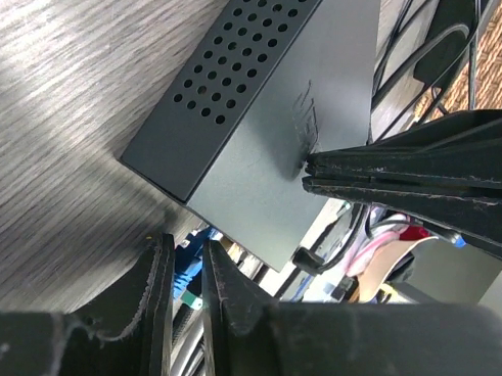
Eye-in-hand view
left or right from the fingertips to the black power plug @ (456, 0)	Right
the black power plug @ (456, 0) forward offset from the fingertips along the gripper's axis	24 cm
